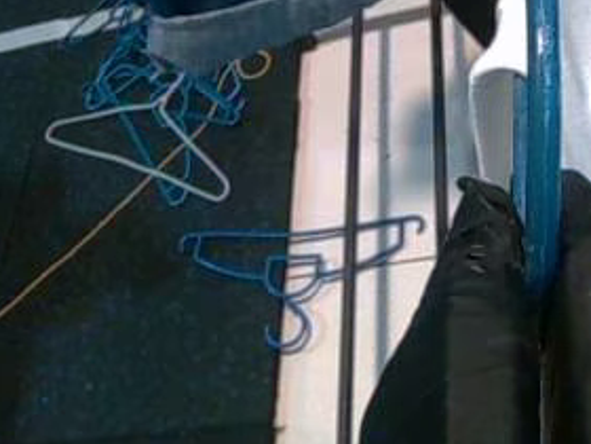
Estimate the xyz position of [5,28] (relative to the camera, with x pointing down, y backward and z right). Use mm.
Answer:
(-338, -1530, -496)

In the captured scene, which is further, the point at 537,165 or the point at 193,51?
the point at 193,51

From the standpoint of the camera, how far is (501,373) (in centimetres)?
6.8

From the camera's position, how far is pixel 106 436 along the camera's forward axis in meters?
1.116

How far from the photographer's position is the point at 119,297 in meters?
1.199

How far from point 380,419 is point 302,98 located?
1.173 m

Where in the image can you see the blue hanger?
(539, 77)

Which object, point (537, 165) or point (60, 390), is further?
point (60, 390)

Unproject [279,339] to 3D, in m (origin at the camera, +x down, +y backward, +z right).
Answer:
(0.141, -1.078, -0.015)

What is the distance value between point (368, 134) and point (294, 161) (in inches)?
4.29

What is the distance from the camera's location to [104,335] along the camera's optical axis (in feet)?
3.883

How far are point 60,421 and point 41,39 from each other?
65.9 centimetres

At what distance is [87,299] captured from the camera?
121.8cm

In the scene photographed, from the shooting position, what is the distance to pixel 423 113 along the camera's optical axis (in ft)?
3.763

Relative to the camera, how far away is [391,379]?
7.3 centimetres

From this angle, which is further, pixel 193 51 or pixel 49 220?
pixel 49 220

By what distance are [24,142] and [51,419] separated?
1.492 ft

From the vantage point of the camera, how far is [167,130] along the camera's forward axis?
1.289 m
